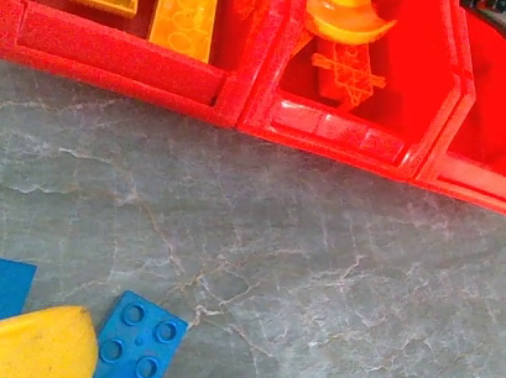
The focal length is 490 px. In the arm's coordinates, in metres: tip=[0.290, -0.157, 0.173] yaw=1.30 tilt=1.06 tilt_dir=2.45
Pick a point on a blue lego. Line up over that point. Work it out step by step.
Blue lego: pixel (140, 336)
Where the gripper would land: (132, 363)
Offset right in the picture ≈ 0.001 m
Offset up in the picture ≈ 0.011 m
Picture right, in the arm's axes = (cos(yaw), sin(yaw)) = (cos(1.30), sin(1.30)) = (0.267, 0.964)
Picture up, in the arm's axes = (-sin(yaw), cos(yaw)) = (-0.964, 0.267)
Move = offset right × picture right + offset up × picture up = 0.001 × (0.267, 0.964) + 0.011 × (-0.964, 0.267) = (-0.010, 0.004) m
New position = tip + move = (0.290, -0.157) + (-0.010, 0.004) = (0.280, -0.153) m
Distance to move = √((-0.010)² + 0.004²) = 0.011 m
Lined up to begin with (within 0.02 m)? 0.011 < 0.02, so yes
